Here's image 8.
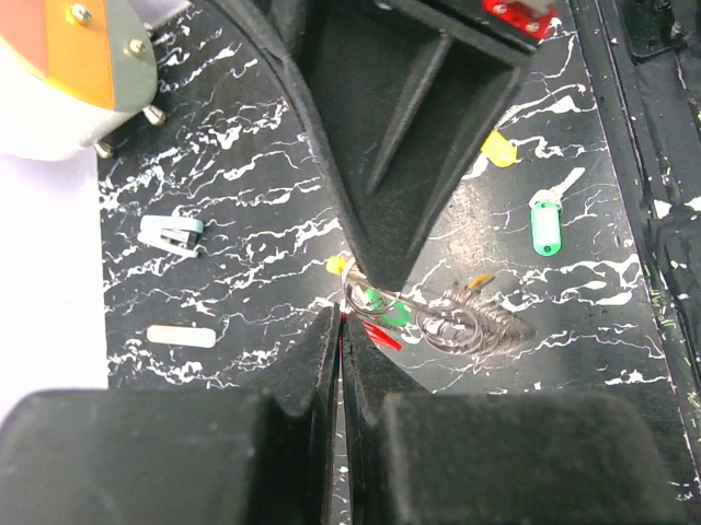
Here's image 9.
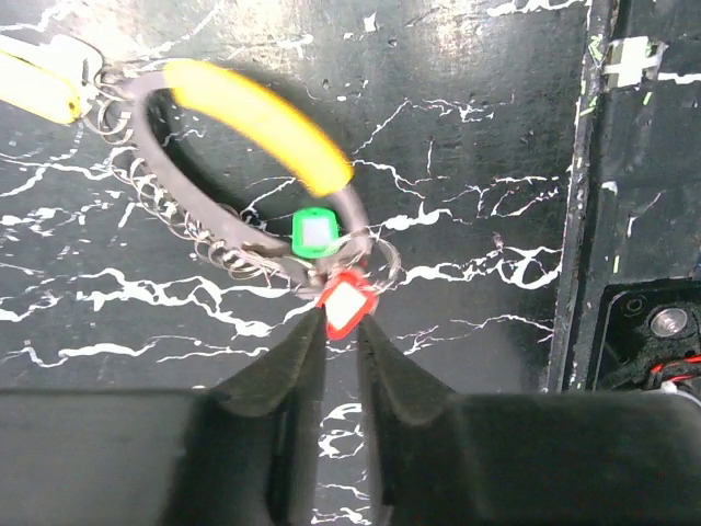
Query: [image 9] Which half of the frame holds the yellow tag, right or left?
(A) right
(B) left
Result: B
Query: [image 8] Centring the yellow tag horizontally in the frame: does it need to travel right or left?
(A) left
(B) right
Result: A
